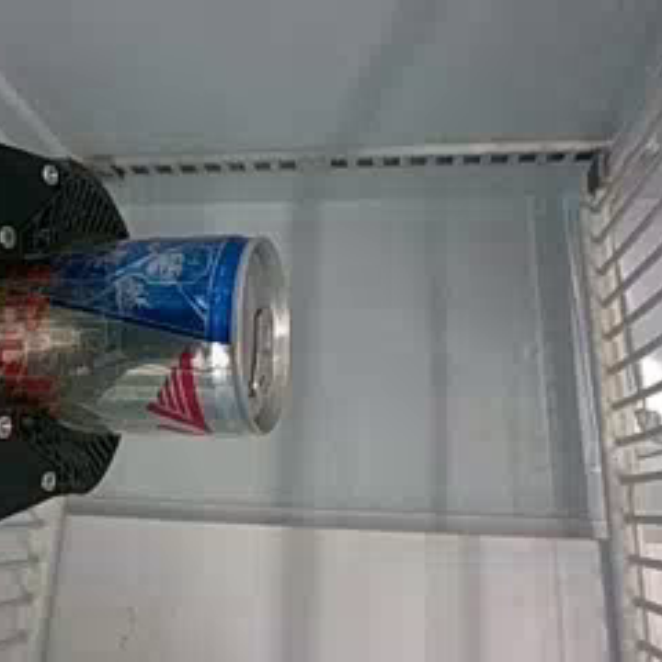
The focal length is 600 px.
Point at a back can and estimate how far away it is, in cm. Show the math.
Position in the image: (125, 335)
Edges: (51, 257), (51, 412)
Size in pixels = 412 − 257 = 155 px
Actual size ≈ 4.0 cm
Depth = focal length × actual size / size in pixels = 600 × 4.0 / 155 = 15.5 cm
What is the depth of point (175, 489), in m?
0.320
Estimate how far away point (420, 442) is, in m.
0.313
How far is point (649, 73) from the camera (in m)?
0.246
